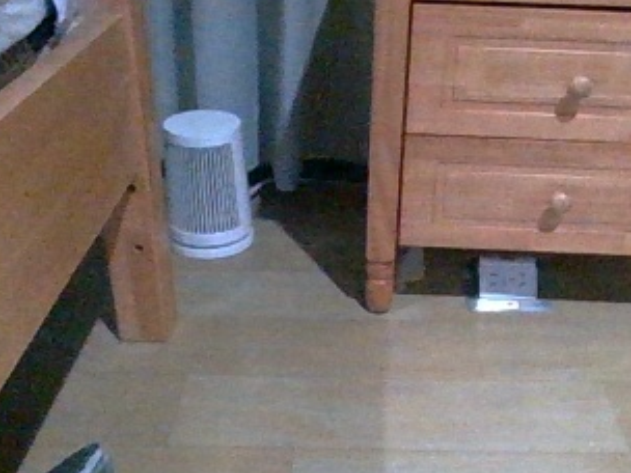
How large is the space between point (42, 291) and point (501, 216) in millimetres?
558

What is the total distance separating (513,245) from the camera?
1000mm

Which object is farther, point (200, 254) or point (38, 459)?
point (200, 254)

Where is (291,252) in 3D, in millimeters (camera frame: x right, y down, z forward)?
(-34, 25, 1240)

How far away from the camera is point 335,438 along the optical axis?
34.42 inches

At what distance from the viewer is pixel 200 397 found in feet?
3.09

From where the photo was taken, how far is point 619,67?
903mm

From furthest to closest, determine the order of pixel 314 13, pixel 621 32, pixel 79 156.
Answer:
pixel 314 13, pixel 621 32, pixel 79 156

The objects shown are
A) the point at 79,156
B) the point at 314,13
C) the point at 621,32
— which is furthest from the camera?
the point at 314,13

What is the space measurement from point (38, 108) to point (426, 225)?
1.679 ft

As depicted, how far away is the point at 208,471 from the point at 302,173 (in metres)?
0.67

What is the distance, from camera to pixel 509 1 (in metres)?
0.88

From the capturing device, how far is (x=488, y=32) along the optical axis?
90.6cm

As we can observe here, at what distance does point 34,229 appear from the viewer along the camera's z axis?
62.8 centimetres

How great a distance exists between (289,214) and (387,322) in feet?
1.10

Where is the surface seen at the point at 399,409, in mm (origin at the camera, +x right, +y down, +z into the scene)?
(94, 194, 914)

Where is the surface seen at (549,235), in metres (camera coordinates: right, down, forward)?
(0.286, -0.001, 1.002)

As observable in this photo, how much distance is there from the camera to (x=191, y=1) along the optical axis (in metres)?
1.21

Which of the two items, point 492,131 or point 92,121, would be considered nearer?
point 92,121

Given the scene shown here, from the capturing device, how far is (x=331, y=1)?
1.22 m

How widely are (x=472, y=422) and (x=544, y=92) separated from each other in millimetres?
374

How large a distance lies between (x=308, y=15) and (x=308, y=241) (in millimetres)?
328

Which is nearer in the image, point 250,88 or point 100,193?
point 100,193
